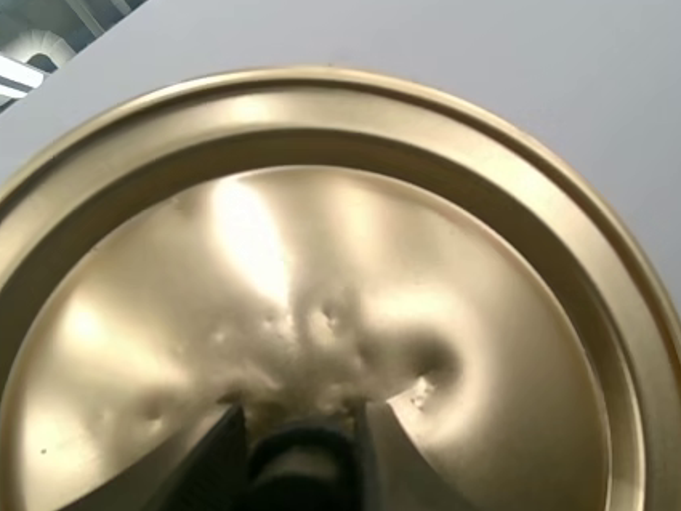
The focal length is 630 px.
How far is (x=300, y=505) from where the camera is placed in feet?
0.353

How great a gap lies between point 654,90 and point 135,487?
0.459 metres

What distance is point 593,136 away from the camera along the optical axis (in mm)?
444

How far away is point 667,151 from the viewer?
44.1 centimetres

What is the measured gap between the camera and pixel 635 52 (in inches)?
17.30

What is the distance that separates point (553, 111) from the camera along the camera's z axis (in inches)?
17.79

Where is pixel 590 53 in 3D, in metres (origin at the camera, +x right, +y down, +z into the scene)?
(0.180, -0.146, 0.446)

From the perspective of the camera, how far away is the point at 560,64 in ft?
1.485

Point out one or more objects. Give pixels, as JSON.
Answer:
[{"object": "lid", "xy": [329, 271]}]

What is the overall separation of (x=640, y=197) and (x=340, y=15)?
266 mm

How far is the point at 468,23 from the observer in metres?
0.480

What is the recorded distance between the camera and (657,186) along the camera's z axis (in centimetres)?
44.4

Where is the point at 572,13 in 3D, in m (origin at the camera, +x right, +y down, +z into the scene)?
(0.170, -0.176, 0.453)
